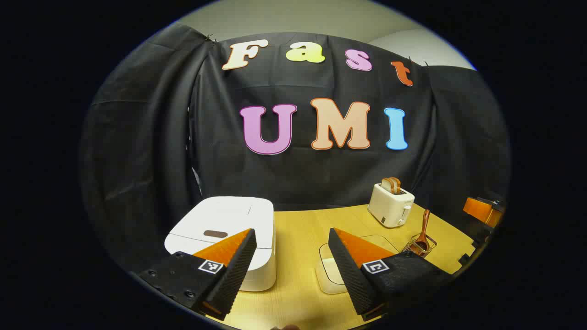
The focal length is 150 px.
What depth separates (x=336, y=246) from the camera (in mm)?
114

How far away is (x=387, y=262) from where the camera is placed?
0.059 m

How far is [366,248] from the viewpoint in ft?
0.295

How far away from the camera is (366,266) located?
0.061 meters

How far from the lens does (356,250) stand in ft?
0.298

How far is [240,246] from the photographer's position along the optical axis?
99mm

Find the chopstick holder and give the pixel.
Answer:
[432, 244]

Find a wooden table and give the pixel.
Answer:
[302, 229]

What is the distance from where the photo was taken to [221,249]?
8.9 centimetres

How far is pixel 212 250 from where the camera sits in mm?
84

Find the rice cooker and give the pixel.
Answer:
(224, 231)

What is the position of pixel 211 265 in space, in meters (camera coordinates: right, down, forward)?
(-0.049, 0.065, 0.058)
